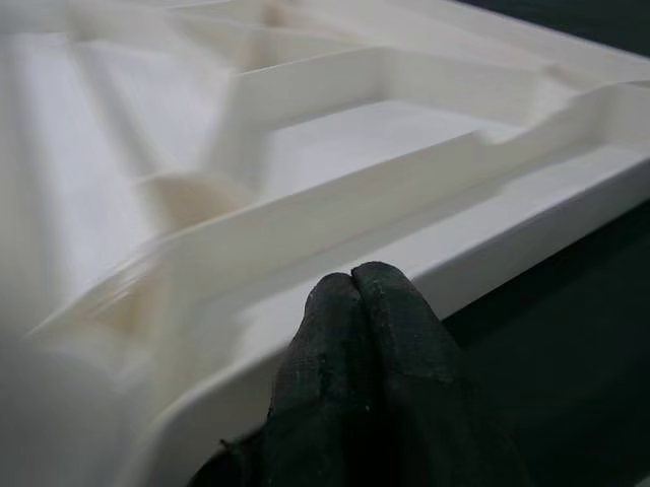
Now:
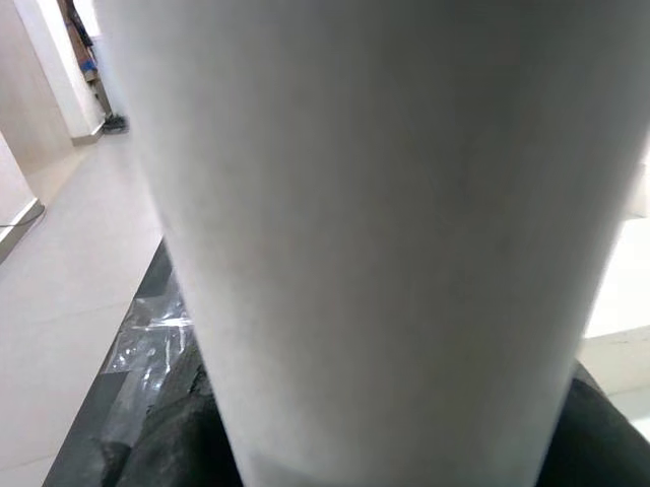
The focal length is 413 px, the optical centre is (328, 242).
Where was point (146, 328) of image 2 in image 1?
out of view
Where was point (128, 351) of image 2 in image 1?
out of view
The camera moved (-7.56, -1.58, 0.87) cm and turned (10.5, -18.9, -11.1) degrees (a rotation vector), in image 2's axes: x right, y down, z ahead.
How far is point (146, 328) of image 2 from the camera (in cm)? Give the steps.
In image 1: out of view, so can't triangulate
Depth by eye ≈ 28.3 cm
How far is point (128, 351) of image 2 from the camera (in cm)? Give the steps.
In image 1: out of view, so can't triangulate
Depth by eye ≈ 26.5 cm
